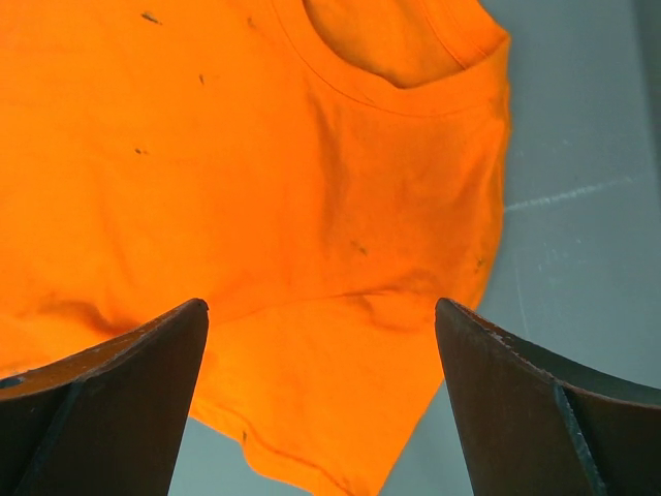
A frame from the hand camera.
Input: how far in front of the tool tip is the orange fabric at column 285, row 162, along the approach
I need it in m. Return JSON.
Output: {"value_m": 0.109}
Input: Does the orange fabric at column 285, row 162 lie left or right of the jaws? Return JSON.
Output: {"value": "left"}
